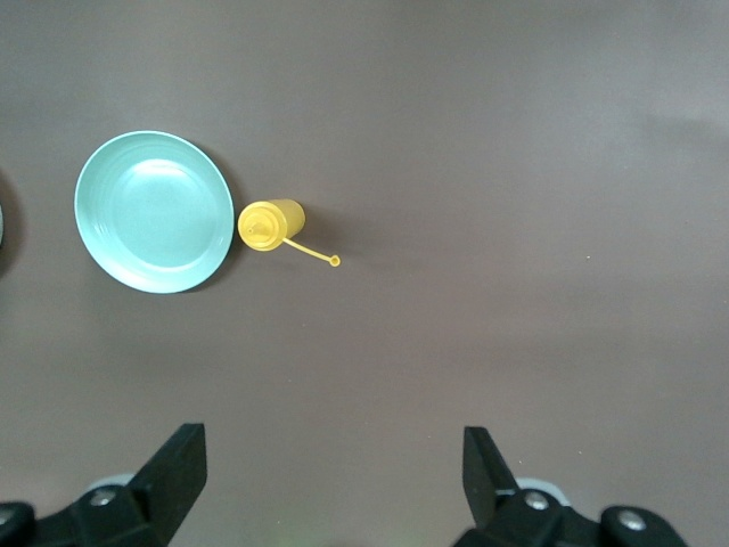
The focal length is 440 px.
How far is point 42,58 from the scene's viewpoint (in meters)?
0.53

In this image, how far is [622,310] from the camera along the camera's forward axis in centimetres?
57.4

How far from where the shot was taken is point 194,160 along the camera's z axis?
53.3cm

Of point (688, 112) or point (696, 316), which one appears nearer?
point (688, 112)

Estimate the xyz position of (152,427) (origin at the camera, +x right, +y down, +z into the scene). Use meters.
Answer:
(-0.308, 0.218, 0.626)

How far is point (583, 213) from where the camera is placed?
21.66 inches

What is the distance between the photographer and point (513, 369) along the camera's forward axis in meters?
0.59

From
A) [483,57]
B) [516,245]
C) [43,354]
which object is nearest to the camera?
[483,57]

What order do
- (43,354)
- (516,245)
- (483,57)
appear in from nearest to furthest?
(483,57) < (516,245) < (43,354)

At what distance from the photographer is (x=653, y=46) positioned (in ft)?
1.67

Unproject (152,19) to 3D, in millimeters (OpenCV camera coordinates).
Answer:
(-255, -302, 516)

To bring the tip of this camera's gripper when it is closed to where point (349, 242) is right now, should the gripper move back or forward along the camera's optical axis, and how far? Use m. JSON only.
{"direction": "forward", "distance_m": 0.400}

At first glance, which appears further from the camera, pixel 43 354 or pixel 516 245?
pixel 43 354

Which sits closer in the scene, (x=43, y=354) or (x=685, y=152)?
(x=685, y=152)

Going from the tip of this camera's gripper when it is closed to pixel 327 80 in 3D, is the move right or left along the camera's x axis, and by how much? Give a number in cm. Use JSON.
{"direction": "left", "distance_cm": 3.7}

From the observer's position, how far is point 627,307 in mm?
574

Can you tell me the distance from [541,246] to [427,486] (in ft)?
1.23

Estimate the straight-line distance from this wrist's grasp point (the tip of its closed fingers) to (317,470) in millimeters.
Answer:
523

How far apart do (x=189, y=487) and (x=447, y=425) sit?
52.5cm

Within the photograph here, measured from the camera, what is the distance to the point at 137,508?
0.11 meters

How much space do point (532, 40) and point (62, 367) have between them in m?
0.75

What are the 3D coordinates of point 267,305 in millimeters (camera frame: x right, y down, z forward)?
(-133, 40, 585)

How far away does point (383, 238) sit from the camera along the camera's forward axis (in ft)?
1.84

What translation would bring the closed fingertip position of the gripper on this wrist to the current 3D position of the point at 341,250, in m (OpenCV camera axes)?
(-0.023, -0.092, 0.402)

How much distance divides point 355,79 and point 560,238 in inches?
12.66

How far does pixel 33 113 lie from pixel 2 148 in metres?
0.06

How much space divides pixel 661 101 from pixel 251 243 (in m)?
0.50
